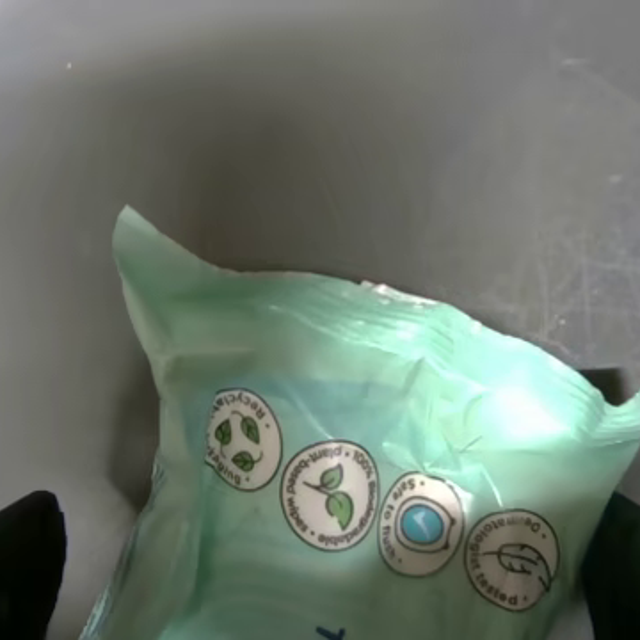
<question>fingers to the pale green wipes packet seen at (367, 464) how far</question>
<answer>approximately 1.7 centimeters</answer>
